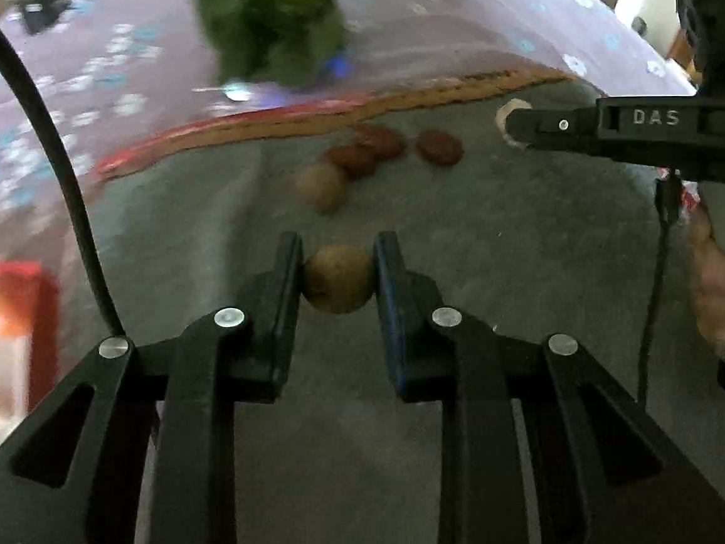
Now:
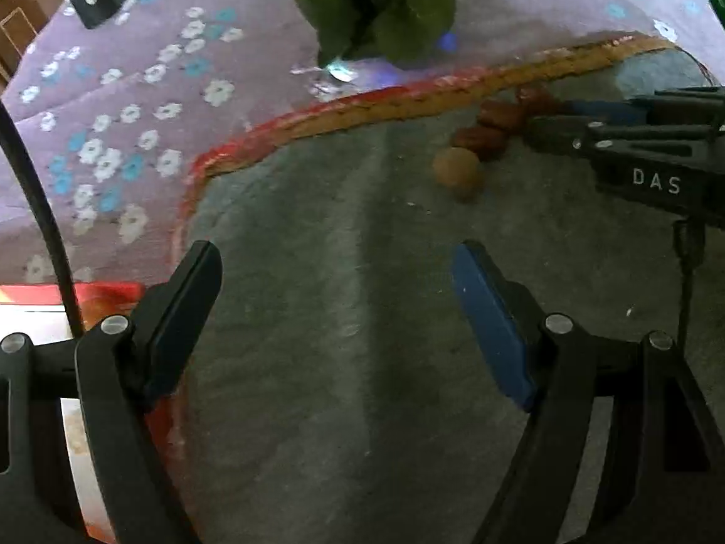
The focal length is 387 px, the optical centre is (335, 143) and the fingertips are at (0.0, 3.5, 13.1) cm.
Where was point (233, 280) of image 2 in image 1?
[115, 273]
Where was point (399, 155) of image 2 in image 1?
[271, 170]
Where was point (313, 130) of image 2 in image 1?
[197, 142]
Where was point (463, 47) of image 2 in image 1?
[356, 74]
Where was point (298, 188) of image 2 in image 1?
[177, 194]
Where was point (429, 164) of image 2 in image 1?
[298, 179]
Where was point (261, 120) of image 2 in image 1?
[159, 131]
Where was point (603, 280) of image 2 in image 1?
[466, 299]
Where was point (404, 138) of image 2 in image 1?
[279, 155]
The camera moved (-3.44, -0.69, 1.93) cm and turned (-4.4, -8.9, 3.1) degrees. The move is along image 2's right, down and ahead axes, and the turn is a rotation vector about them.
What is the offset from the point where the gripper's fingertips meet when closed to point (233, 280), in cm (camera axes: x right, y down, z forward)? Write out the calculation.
In image 1: (115, 273)
Lens distortion: too large to triangulate
Depth ≈ 17.0 cm
Right of the camera ≈ -4.8 cm
Down from the camera ≈ 6.4 cm
From the fingertips = (right, down, depth) - fingertips = (-4.8, 6.4, 17.0) - (0.0, 3.5, 13.1) = (-4.8, 2.9, 3.9) cm
Between the fingers? no
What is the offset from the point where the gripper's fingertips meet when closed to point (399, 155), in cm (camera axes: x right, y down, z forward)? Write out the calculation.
In image 1: (271, 170)
Lens distortion: small
Corrected for the turn = (271, 170) rotated by (4.4, 8.9, -3.1) degrees = (332, 142)
Shift in x = 332 - 399 = -67 px
Pixels from centre = 332 - 335 = -3 px
Depth = (focal length · move right - pixels from centre · move ahead) / shift = (387 · (-3.44) - (-3) · 1.93) / (-67) = (-1331.28 - (-5.79)) / (-67) = -1325.49 / (-67) = 19.8 cm
Right of the camera = (x - centre x) · depth / focal length = (399 - 335) · 19.8 / 387 = 3.3 cm
Down from the camera = (y - centre y) · depth / focal length = (155 - 143) · 19.8 / 387 = 0.6 cm
From the fingertips = (right, down, depth) - fingertips = (3.3, 0.6, 19.8) - (0.0, 3.5, 13.1) = (3.3, -2.9, 6.7) cm
Between the fingers? no
